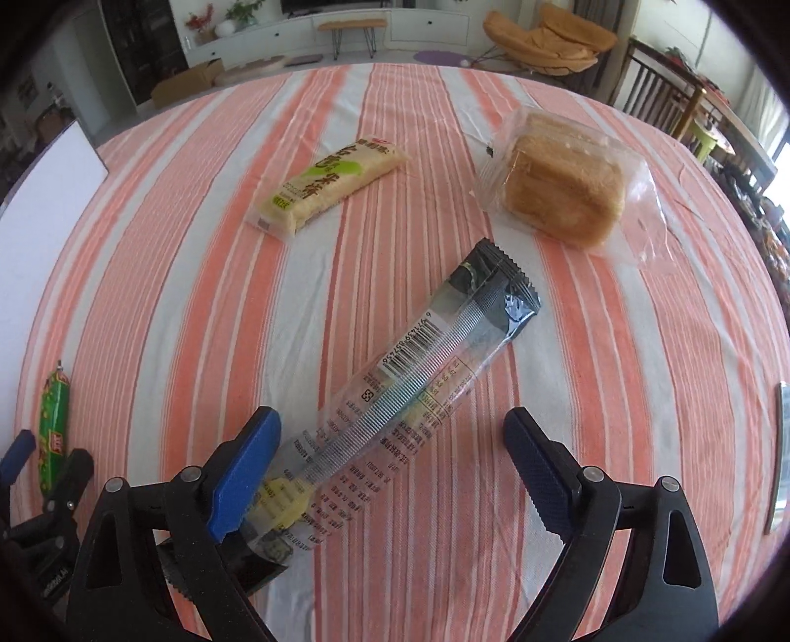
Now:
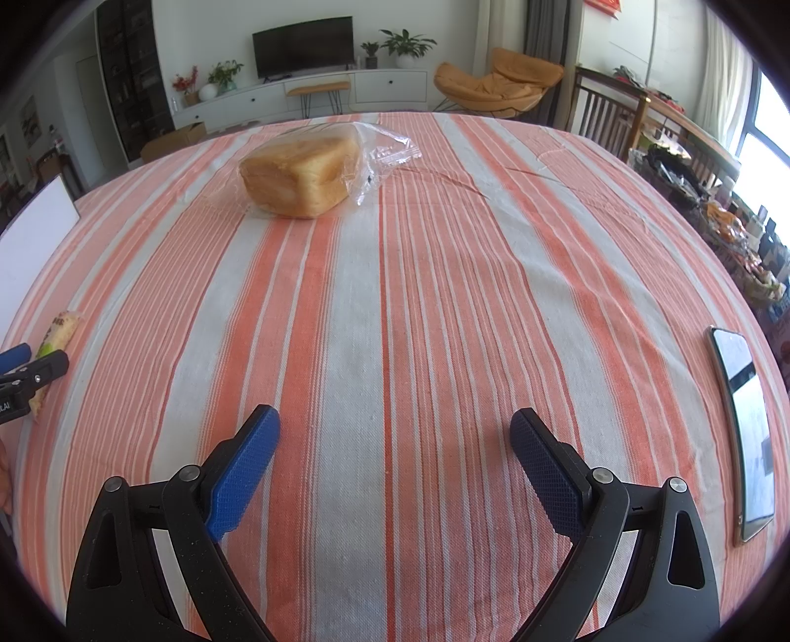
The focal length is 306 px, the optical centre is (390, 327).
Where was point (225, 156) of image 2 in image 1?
[349, 90]
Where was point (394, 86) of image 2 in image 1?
[433, 27]
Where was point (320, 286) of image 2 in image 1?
[631, 335]
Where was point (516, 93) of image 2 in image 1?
[573, 54]
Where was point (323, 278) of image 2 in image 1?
[629, 324]
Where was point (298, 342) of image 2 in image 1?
[637, 403]
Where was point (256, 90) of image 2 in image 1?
[281, 25]
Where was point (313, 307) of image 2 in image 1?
[635, 362]
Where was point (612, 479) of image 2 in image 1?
on the gripper
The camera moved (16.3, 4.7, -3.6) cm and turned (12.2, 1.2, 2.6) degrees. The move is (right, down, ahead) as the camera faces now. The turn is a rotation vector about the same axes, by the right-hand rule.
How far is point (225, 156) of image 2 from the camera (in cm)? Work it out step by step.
Same point in image 1: (349, 90)
Lens distortion: too large to triangulate
Depth ~ 31.2 cm
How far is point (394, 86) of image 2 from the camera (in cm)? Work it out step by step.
Same point in image 1: (433, 27)
Lens distortion: too large to triangulate
Depth ~ 190.3 cm
